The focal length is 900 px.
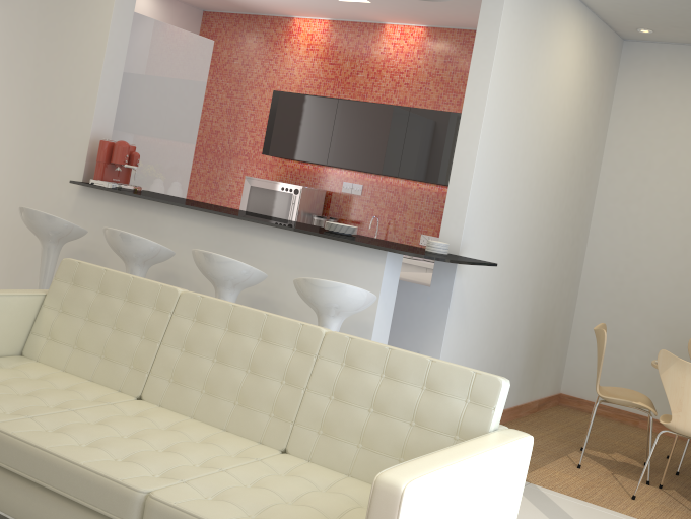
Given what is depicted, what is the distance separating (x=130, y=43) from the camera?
679cm

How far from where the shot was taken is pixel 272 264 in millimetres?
5541

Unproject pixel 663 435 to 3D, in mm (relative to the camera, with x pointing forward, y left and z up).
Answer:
(7202, -2567, -1420)

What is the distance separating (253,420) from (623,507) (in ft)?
8.36

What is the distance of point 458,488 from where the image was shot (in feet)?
9.01

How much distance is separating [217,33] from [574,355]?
5293 mm

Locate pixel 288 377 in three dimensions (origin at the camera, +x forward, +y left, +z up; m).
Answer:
(3.64, 0.22, -0.47)

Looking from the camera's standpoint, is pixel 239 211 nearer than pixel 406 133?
Yes

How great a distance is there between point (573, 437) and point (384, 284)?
2380 mm

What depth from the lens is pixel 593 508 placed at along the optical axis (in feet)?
16.3

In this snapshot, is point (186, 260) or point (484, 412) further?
point (186, 260)

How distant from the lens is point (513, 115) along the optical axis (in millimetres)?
5857

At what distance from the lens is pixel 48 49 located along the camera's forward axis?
6.73 m

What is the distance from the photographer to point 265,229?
558 centimetres

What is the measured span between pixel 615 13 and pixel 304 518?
5.14m

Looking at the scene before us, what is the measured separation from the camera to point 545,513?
187 inches

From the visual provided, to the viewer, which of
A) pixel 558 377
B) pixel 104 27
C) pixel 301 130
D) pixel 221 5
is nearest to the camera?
pixel 104 27

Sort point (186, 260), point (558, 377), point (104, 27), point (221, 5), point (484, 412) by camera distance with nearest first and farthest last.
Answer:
point (484, 412) < point (186, 260) < point (104, 27) < point (558, 377) < point (221, 5)

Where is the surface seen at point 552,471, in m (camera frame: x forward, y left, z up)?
(5.60, -1.29, -1.32)

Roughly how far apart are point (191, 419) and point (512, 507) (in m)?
1.37

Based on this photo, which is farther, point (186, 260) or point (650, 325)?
point (650, 325)

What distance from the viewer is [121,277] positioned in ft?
13.9

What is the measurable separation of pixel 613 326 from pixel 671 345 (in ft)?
1.63
